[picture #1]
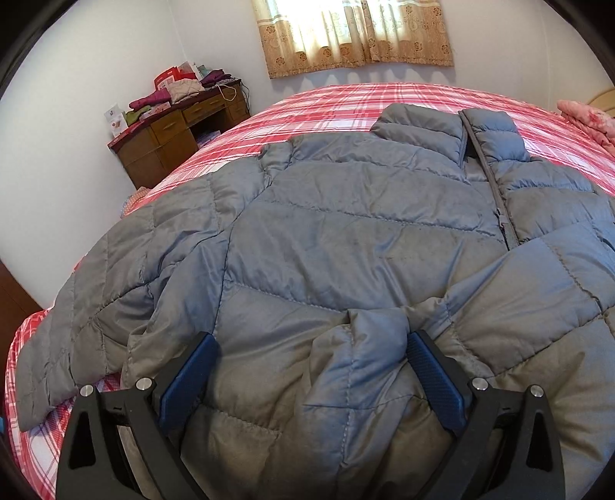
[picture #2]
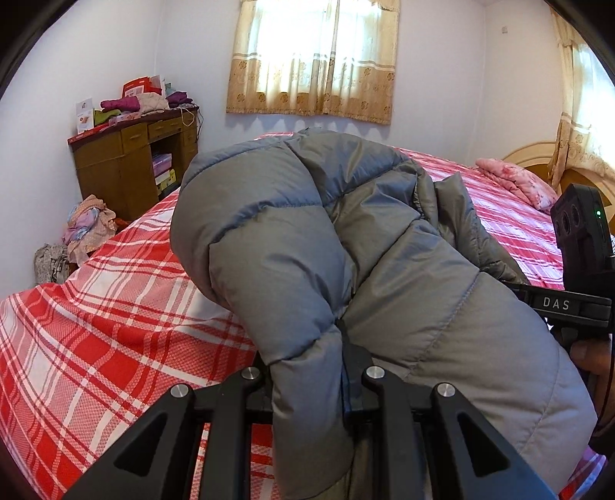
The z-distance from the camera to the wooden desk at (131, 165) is 1041 millimetres.
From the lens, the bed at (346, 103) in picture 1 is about 503 millimetres away.
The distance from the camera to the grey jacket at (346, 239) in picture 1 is 135 millimetres.
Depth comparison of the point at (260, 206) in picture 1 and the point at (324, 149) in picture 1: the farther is the point at (324, 149) in picture 1.
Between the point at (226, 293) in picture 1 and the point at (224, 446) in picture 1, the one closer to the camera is the point at (224, 446) in picture 1.
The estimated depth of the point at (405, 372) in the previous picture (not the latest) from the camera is 90 millimetres.
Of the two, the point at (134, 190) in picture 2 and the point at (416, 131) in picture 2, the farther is the point at (416, 131) in picture 2.
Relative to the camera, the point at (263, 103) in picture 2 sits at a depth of 1700 millimetres.
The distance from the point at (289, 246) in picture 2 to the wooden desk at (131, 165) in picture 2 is 1517 millimetres.
